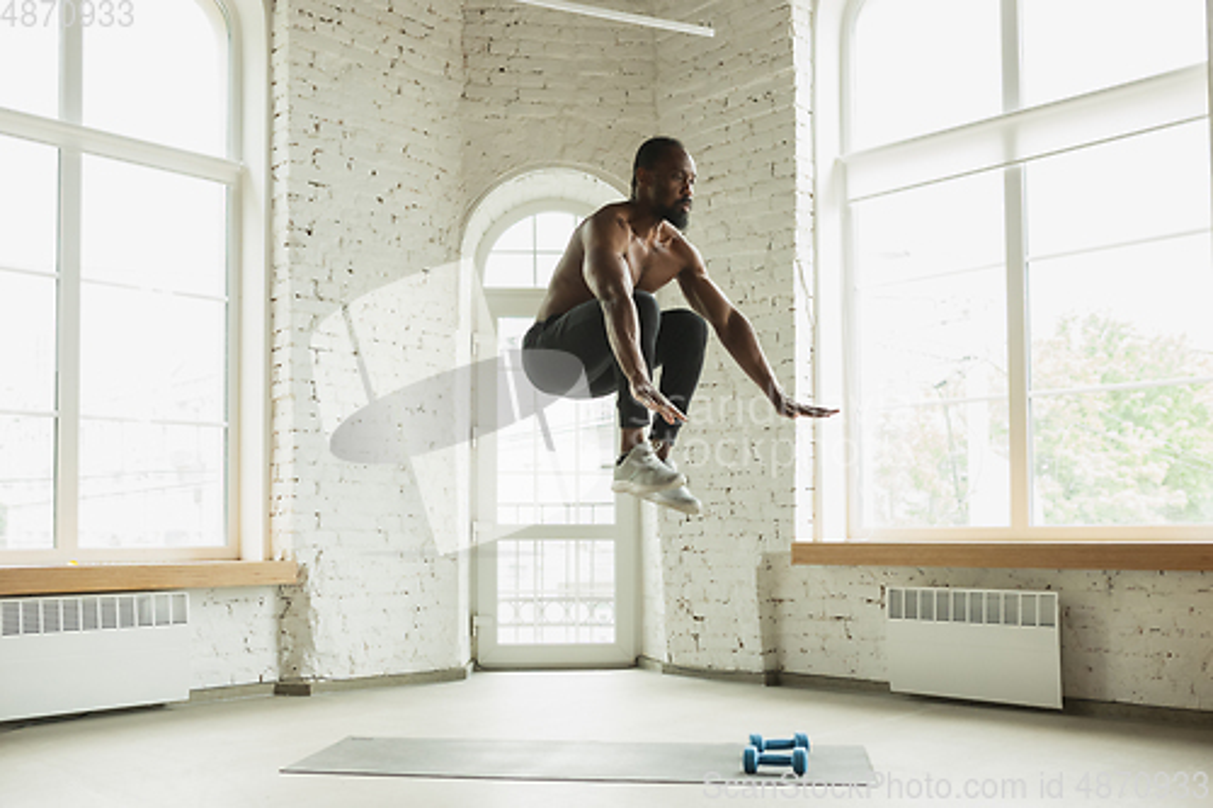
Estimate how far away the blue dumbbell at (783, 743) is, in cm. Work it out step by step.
Edge pixels: (749, 743), (809, 741)
Real span ≈ 21.4 cm
Apparent span = √((809 − 749)² + (743 − 741)²) = 60 px
Focal length ≈ 1120 px
Depth = focal length × real span / apparent span = 1120 × 21.4 / 60 = 399.5 cm
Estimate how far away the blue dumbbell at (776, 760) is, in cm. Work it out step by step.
Edge pixels: (743, 760), (807, 761)
Real span ≈ 22.2 cm
Apparent span = √((807 − 743)² + (761 − 760)²) = 64 px
Depth = focal length × real span / apparent span = 1120 × 22.2 / 64 = 388.5 cm
